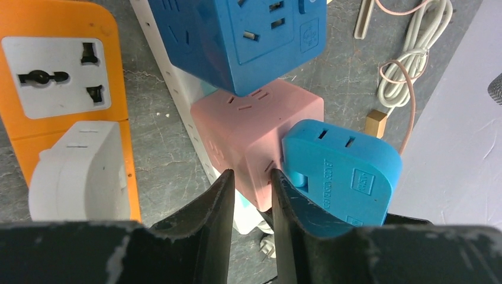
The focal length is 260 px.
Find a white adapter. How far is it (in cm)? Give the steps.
Location: (56, 64)
Edges: (51, 38), (62, 115)
Size in the image = sqrt((62 - 51)**2 + (115 - 38)**2) = 78 px
Real size ~ 3.3 cm
Depth = focal length * real size / size in the image = 260 * 3.3 / 78 = 11.0 cm
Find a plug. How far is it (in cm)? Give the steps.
Location: (342, 165)
Edges: (283, 153), (393, 191)
Size in the image = sqrt((393 - 283)**2 + (191 - 153)**2) = 116 px
Real size ~ 5.3 cm
Depth = focal length * real size / size in the image = 260 * 5.3 / 116 = 11.9 cm
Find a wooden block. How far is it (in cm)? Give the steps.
Location: (377, 118)
Edges: (366, 121), (385, 125)
Size in the image = sqrt((385 - 366)**2 + (125 - 121)**2) = 19 px
Real size ~ 3.3 cm
Depth = focal length * real size / size in the image = 260 * 3.3 / 19 = 45.2 cm
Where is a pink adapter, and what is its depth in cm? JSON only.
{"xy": [243, 124], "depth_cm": 13.6}
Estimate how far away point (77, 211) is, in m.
0.09
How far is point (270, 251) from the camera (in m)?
0.38
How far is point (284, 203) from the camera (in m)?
0.10
